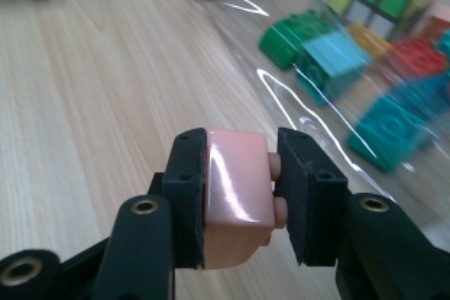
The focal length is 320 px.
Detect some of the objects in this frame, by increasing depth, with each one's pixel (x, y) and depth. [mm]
1. blue toy block: [387, 135], 182 mm
2. teal toy block: [327, 65], 188 mm
3. red toy block: [415, 58], 217 mm
4. yellow toy block: [376, 47], 223 mm
5. teal toy block: [281, 42], 224 mm

